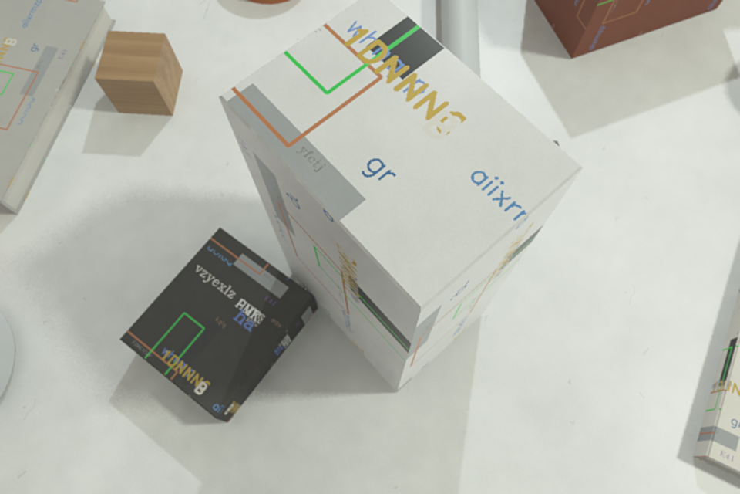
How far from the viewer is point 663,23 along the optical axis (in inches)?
15.96

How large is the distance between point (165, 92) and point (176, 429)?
0.21m

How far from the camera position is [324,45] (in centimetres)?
19.0

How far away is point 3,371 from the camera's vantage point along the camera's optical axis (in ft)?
1.03

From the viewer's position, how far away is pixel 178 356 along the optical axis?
302 millimetres

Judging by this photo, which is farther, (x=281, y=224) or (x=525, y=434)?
(x=525, y=434)

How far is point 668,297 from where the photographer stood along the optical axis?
0.34 metres

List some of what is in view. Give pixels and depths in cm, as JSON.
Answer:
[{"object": "cube", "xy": [139, 72], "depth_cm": 35.6}]

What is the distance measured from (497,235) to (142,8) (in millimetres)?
366

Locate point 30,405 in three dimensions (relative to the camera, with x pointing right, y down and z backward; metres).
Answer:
(-0.187, 0.087, -0.321)

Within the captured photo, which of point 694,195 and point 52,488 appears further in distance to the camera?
point 694,195

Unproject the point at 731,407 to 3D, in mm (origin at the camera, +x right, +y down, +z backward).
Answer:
(189, 84, -304)

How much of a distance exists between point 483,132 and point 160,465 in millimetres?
248

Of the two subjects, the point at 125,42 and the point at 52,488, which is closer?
the point at 52,488

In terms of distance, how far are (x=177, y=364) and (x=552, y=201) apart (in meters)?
0.21

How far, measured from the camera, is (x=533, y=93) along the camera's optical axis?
15.44 inches

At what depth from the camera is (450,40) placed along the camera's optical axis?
1.248ft

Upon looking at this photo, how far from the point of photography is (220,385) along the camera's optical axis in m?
0.30
